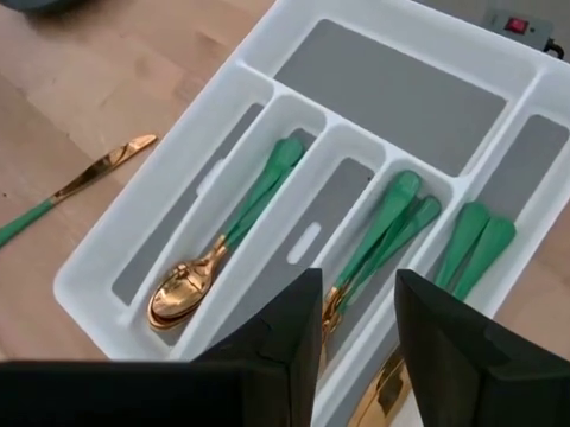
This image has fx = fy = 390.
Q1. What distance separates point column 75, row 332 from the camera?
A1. 38.2 cm

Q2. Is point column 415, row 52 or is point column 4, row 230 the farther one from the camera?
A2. point column 4, row 230

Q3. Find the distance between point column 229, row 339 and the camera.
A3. 6.5 cm

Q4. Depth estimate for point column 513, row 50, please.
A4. 29.6 cm

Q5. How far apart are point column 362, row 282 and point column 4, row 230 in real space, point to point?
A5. 39.0 cm

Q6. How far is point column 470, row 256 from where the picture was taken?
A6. 28.3 cm

